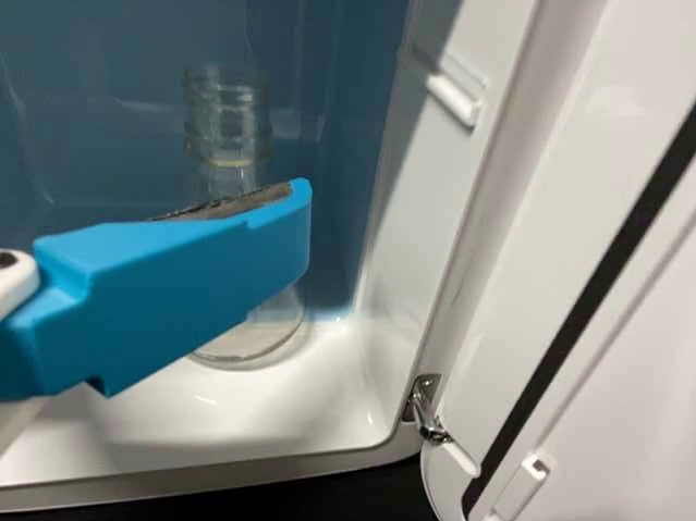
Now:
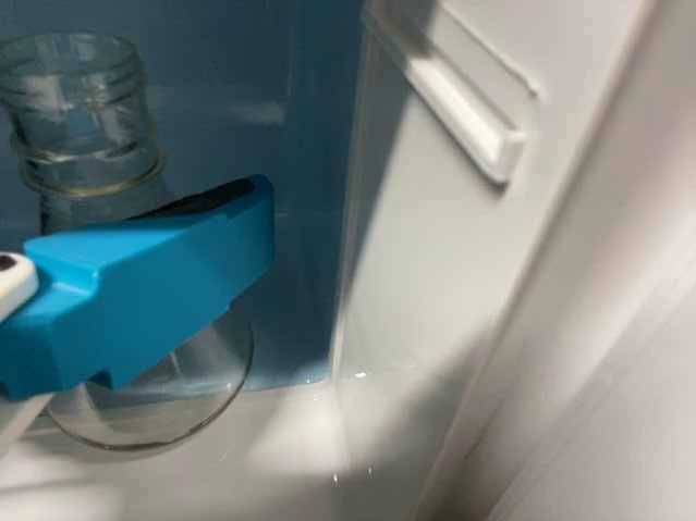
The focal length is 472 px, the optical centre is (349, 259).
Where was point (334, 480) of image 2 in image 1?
[357, 382]
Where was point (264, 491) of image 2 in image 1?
[310, 386]
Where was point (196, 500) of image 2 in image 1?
[266, 388]
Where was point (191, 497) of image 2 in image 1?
[262, 386]
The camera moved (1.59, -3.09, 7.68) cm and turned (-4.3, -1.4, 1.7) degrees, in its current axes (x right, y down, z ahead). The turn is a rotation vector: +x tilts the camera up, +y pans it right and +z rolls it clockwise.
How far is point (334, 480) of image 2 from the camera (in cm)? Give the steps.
Match in image 1: (357, 382)
Lens distortion: small
With the camera's turn undone = (357, 382) rotated by (4.3, 1.4, -1.7) degrees = (371, 344)
Disparity in y = 344 - 480 = -136 px
Pixels from centre = 344 - 259 = 85 px
Depth = (focal length * move down - pixels from centre * move ahead) / disparity = (472 * (-3.09) - 85 * 7.68) / (-136) = (-1458.48 - 652.8) / (-136) = -2111.28 / (-136) = 15.5 cm
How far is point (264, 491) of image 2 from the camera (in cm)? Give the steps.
Match in image 1: (310, 386)
Lens distortion: small
With the camera's turn undone = (310, 386) rotated by (4.3, 1.4, -1.7) degrees = (325, 349)
Disparity in y = 349 - 491 = -142 px
Pixels from centre = 349 - 259 = 90 px
Depth = (focal length * move down - pixels from centre * move ahead) / disparity = (472 * (-3.09) - 90 * 7.68) / (-142) = (-1458.48 - 691.2) / (-142) = -2149.68 / (-142) = 15.1 cm
